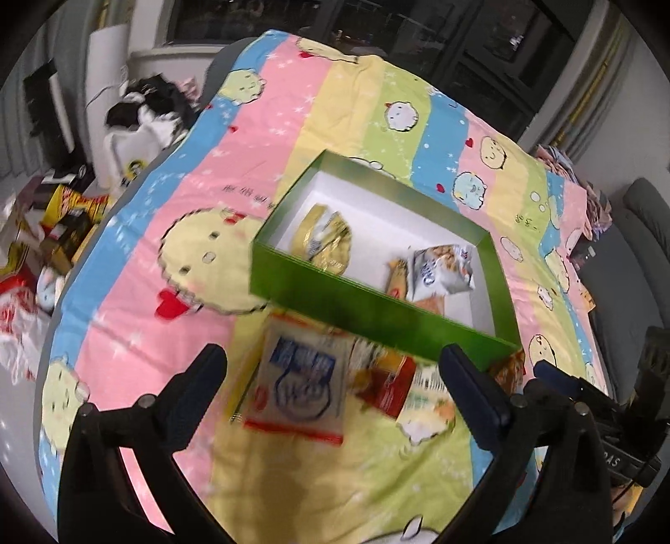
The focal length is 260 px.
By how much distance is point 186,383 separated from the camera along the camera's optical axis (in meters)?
0.072

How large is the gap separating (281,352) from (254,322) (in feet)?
0.171

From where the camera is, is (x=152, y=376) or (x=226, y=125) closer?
(x=152, y=376)

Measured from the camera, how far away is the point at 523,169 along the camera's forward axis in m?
0.543

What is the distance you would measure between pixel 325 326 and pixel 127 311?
17.8 cm

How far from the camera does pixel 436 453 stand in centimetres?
18.2

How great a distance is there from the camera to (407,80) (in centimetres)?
44.4

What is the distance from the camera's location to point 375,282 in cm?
28.8

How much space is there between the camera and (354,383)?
0.650 ft

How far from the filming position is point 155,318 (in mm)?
168

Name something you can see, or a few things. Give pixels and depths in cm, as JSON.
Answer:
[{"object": "gold packet", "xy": [324, 240], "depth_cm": 24.8}, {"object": "sheet", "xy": [167, 317], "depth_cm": 17.4}, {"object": "orange packet", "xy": [398, 278], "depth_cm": 26.4}, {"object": "white packet", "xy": [443, 268], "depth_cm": 23.9}, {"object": "red packet", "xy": [387, 383], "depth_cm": 18.7}, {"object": "white-green packet", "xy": [426, 406], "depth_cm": 18.7}]

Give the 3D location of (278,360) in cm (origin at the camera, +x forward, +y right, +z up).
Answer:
(17.2, -4.1, -6.1)

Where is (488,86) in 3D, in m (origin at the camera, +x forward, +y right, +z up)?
(0.899, 0.804, 0.983)

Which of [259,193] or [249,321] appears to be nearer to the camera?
[249,321]

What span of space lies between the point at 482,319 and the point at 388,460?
203mm

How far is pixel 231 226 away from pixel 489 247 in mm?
338

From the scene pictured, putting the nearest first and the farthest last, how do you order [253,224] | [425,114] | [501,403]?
1. [501,403]
2. [253,224]
3. [425,114]

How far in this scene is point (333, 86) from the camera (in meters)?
0.406
